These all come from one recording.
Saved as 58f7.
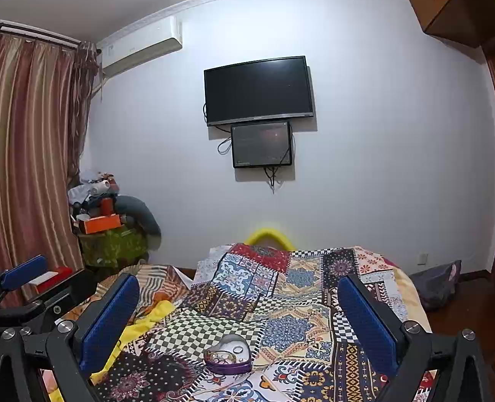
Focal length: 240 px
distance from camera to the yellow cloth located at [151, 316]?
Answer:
approximately 0.627 meters
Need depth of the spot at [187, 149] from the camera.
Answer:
approximately 1.709 meters
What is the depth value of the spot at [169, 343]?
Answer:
approximately 0.465 meters
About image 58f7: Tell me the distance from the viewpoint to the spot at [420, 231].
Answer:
approximately 1.379 meters
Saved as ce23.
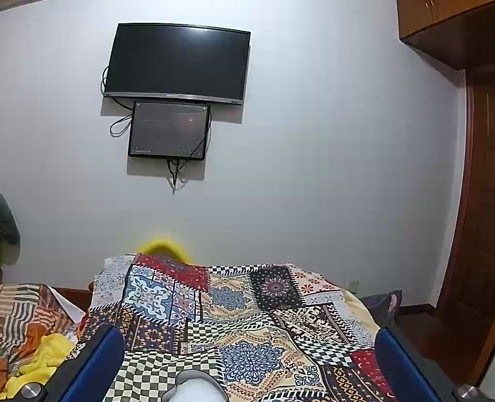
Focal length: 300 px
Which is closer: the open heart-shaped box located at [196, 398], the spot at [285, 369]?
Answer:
the open heart-shaped box located at [196, 398]
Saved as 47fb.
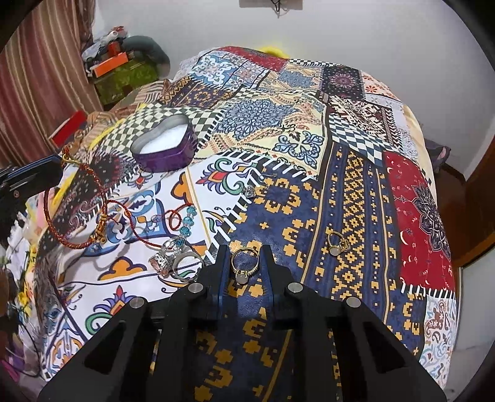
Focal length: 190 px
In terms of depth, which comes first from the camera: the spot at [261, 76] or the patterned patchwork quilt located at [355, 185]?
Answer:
the patterned patchwork quilt located at [355, 185]
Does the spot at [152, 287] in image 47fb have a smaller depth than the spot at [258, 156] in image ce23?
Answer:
yep
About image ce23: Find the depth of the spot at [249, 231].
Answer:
approximately 1.659 meters
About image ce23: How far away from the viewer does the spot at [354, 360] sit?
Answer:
approximately 0.495 meters
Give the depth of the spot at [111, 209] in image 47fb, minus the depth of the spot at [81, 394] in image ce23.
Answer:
0.099 meters
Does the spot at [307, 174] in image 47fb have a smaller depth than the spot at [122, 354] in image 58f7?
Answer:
yep
